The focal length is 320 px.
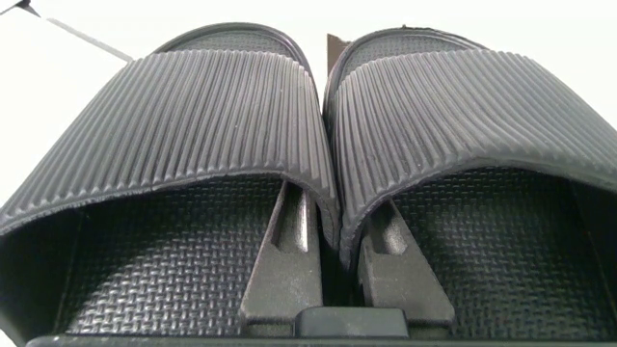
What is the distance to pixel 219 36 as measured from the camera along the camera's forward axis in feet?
0.45

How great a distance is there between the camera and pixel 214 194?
103mm

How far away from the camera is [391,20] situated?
12.34 inches

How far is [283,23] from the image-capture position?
342 mm

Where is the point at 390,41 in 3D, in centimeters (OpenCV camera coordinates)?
(3.7, -5.7, 13.8)

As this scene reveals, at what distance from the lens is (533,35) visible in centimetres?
29.4

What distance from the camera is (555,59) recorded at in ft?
0.92

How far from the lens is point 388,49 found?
0.442 feet

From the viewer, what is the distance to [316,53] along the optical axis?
0.34 metres

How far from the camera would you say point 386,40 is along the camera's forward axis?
0.14 metres
